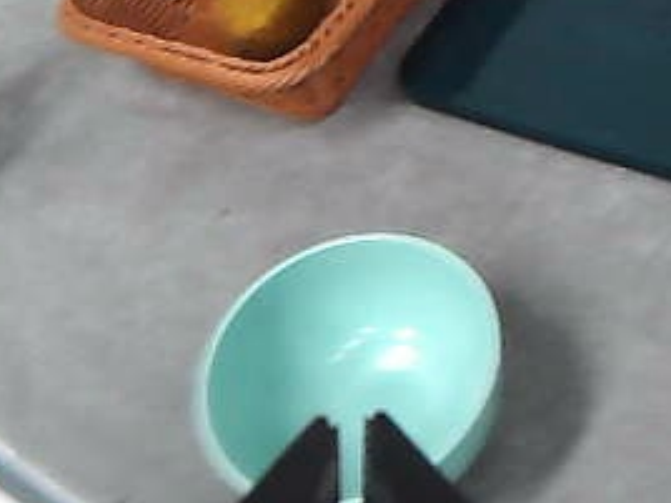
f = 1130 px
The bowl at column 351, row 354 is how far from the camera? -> 48.6 cm
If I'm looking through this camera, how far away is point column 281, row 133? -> 60.2 cm
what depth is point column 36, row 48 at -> 72.5 cm
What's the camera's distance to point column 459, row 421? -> 44.5 cm
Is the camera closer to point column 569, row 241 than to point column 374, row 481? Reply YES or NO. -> NO
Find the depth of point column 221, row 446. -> 43.3 cm
